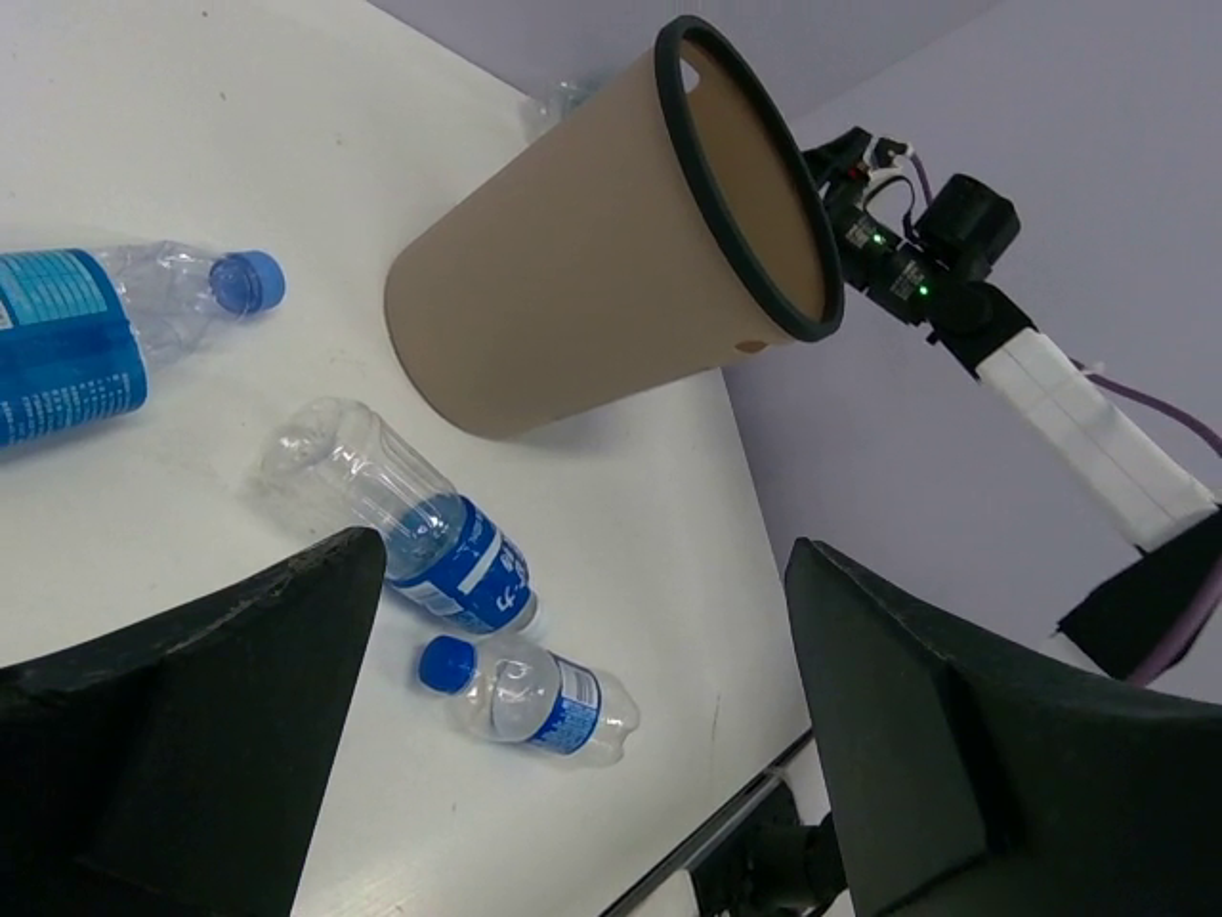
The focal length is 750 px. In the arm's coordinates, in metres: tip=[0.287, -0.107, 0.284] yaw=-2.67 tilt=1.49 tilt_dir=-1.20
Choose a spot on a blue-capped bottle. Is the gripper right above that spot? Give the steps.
Blue-capped bottle: pixel (337, 469)
Spot straight below the gripper: (56, 731)
Error right in the image ≈ 0.055 m
Error up in the image ≈ 0.125 m
Image right, in the arm's axes = (cos(yaw), sin(yaw)) = (cos(-2.67), sin(-2.67)) = (-0.891, -0.454)
Image up, in the arm's axes = (-sin(yaw), cos(yaw)) = (0.454, -0.891)
Move = error right × image right + error up × image up = 0.055 × (-0.891, -0.454) + 0.125 × (0.454, -0.891) = (0.008, -0.136) m
New position = tip + move = (0.287, -0.107) + (0.008, -0.136) = (0.295, -0.243) m
Length of the move = √(0.008² + (-0.136)²) = 0.136 m
Lined up (within 0.02 m)? 0.136 ≥ 0.02, so no
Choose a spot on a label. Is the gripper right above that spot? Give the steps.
Label: pixel (69, 354)
Spot straight below the gripper: (56, 731)
Error right in the image ≈ -0.060 m
Error up in the image ≈ 0.125 m
Image right, in the arm's axes = (cos(yaw), sin(yaw)) = (cos(-2.67), sin(-2.67)) = (-0.891, -0.454)
Image up, in the arm's axes = (-sin(yaw), cos(yaw)) = (0.454, -0.891)
Move = error right × image right + error up × image up = -0.060 × (-0.891, -0.454) + 0.125 × (0.454, -0.891) = (0.110, -0.084) m
New position = tip + move = (0.287, -0.107) + (0.110, -0.084) = (0.397, -0.191) m
Length of the move = √(0.110² + (-0.084)²) = 0.138 m
Lined up (within 0.02 m)? 0.138 ≥ 0.02, so no
